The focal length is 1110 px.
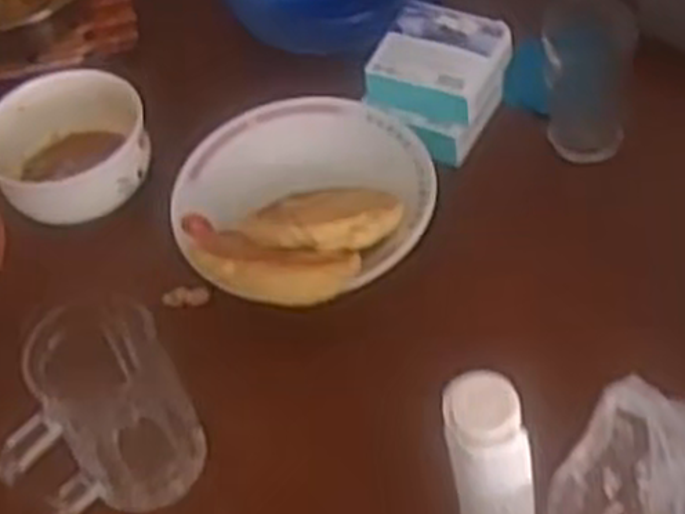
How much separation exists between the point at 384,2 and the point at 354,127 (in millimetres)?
205

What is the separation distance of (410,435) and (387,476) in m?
0.031

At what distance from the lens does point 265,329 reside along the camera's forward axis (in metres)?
0.811

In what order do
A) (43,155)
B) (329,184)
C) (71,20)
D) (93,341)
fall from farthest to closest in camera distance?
(71,20) > (43,155) > (329,184) > (93,341)

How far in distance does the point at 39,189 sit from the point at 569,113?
1.409 ft

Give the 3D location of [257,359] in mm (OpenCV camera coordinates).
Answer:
(-60, 73, 807)

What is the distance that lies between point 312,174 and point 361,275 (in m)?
0.122

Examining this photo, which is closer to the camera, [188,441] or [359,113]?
[188,441]

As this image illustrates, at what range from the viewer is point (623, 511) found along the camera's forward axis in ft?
2.002

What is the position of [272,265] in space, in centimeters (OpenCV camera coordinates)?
(-5.0, 0.6, 80.4)

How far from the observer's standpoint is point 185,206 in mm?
882

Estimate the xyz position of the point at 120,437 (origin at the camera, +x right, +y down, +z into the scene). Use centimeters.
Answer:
(-14.3, 11.6, 74.4)

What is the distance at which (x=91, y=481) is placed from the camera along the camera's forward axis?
2.453 feet

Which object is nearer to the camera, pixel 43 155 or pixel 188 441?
pixel 188 441

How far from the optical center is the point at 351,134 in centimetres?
91.7

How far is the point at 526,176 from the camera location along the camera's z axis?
90.0 cm

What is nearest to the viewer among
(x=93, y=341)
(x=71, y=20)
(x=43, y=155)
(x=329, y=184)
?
(x=93, y=341)

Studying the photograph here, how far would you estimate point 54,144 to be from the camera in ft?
3.249

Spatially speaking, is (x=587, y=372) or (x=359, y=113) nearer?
(x=587, y=372)

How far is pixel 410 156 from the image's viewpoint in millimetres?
890

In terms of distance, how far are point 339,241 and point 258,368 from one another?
0.107m

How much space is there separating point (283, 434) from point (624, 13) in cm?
54.2

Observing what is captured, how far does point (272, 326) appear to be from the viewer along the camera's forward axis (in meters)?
0.811
